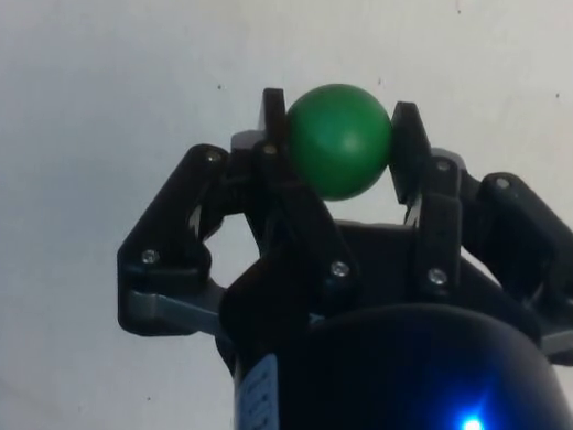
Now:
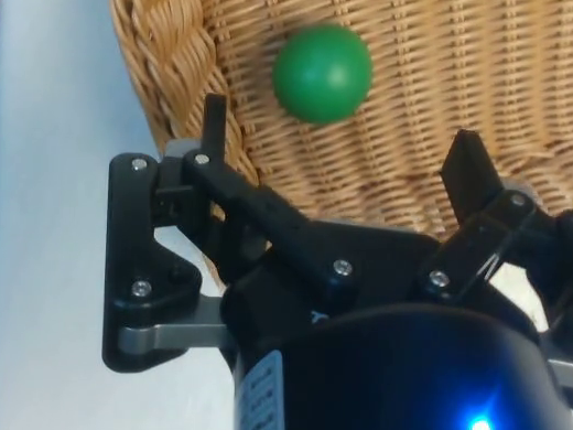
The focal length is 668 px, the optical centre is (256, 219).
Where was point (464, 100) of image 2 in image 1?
out of view
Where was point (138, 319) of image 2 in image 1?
moved
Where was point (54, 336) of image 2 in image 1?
[11, 48]
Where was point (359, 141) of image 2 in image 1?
out of view
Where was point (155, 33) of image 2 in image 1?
out of view
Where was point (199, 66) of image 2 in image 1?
out of view
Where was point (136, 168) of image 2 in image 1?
moved
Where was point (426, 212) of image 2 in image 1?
out of view
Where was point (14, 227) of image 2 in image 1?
out of view
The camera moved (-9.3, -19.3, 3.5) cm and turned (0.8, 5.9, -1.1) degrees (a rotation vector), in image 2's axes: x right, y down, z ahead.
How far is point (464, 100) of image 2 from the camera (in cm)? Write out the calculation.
In image 1: out of view, so can't triangulate
Estimated depth ~ 33.5 cm
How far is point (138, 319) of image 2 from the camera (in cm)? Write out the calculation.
In image 1: it moved, so can't triangulate
Estimated depth ~ 14.3 cm
